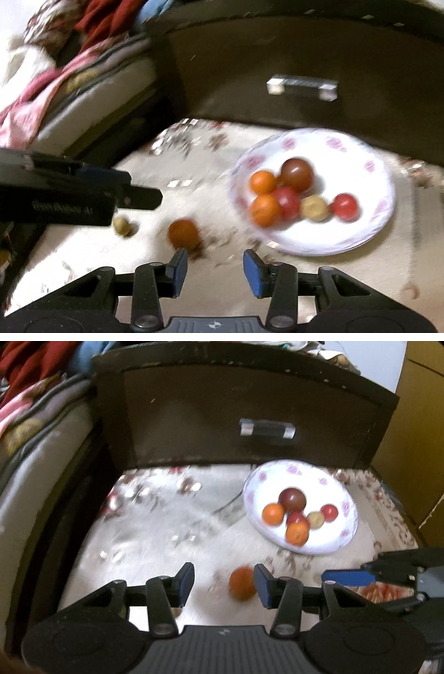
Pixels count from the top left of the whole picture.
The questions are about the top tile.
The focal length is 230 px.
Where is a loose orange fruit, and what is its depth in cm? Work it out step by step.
Position in the image: (183, 233)
Edges: (168, 239), (199, 231)
Size in the image = sqrt((199 - 168)^2 + (239 - 231)^2) = 32 px
Actual size: about 3.3 cm
Distance from the camera = focal length * actual size / size in the image = 230 * 3.3 / 32 = 23.7 cm
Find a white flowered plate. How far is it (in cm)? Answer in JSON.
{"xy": [356, 230], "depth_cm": 18.8}
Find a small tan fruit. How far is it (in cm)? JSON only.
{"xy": [123, 225], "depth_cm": 26.5}
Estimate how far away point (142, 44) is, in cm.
35.6
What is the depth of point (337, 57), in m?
0.209
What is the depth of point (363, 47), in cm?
17.9
